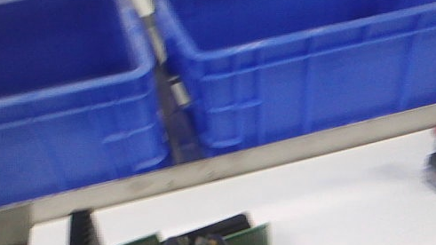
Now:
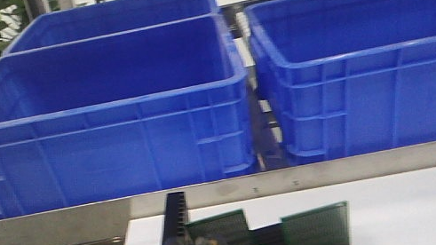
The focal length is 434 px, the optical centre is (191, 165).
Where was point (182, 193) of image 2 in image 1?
[87, 212]
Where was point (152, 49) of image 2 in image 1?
[45, 18]
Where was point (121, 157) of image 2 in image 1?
[14, 160]
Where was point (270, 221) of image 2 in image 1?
[186, 221]
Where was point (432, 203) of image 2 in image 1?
[342, 193]
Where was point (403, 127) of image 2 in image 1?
[315, 112]
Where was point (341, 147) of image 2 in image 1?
[256, 135]
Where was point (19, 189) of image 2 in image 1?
out of view
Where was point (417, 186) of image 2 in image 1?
[328, 174]
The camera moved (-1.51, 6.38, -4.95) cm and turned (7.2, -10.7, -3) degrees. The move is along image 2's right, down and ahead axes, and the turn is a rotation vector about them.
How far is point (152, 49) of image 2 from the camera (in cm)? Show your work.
Match in image 1: (45, 18)
Lens distortion: small
With the camera's turn undone = (45, 18) rotated by (-7.2, 10.7, 3) degrees = (140, 77)
Disparity in y = 77 - 49 = 28 px
Pixels from centre = 77 - 165 = -88 px
Depth = (focal length · move down - pixels from centre · move ahead) / disparity = (434 · 6.38 - (-88) · (-4.95)) / 28 = (2768.92 - 435.6) / 28 = 2333.32 / 28 = 83.3 cm
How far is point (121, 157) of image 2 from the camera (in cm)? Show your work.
Match in image 1: (14, 160)
Lens distortion: small
With the camera's turn undone = (14, 160) rotated by (-7.2, 10.7, 3) degrees = (101, 207)
Disparity in y = 207 - 157 = 50 px
Pixels from centre = 207 - 165 = 42 px
Depth = (focal length · move down - pixels from centre · move ahead) / disparity = (434 · 6.38 - 42 · (-4.95)) / 50 = (2768.92 - (-207.9)) / 50 = 2976.82 / 50 = 59.5 cm
